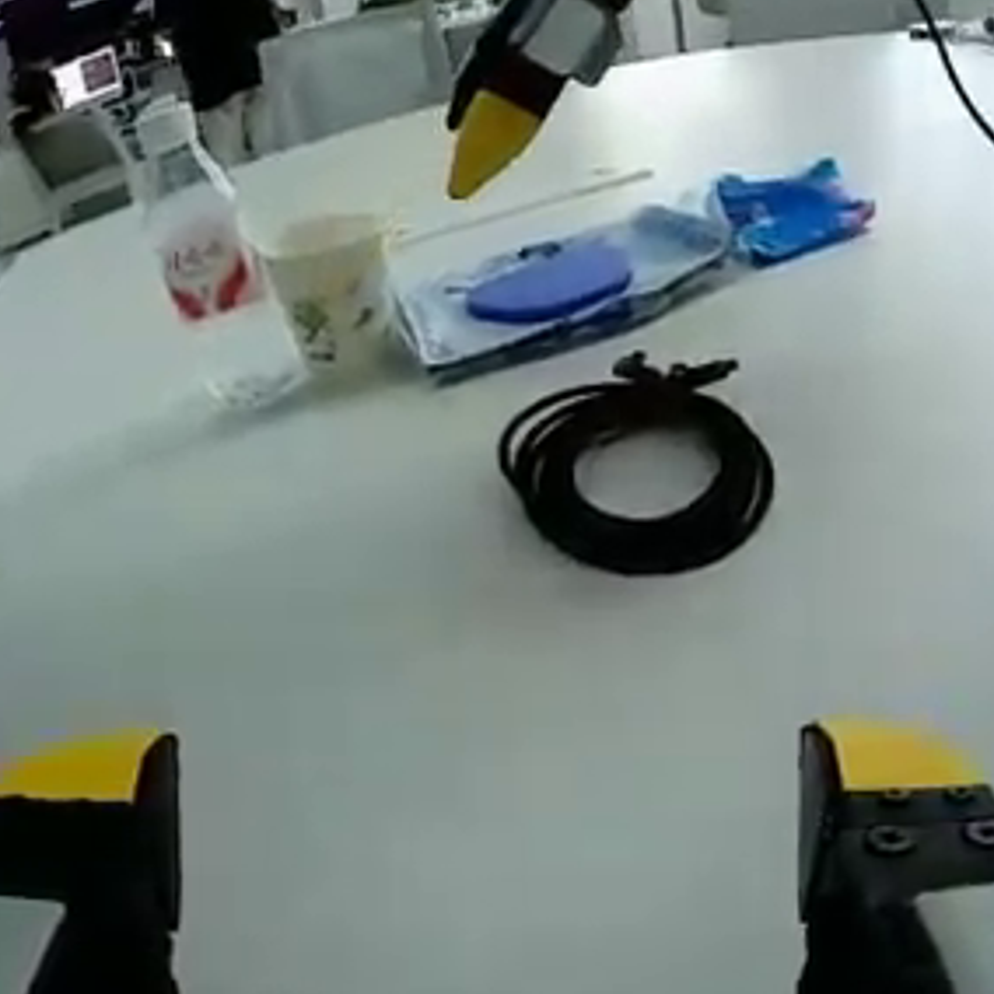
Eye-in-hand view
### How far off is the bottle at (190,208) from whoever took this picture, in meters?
About 0.351 meters

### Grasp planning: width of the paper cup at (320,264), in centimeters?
About 6.2 centimeters

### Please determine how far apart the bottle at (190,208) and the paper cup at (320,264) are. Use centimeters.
About 7.6 centimeters

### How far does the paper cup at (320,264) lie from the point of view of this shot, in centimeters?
About 37.4 centimeters

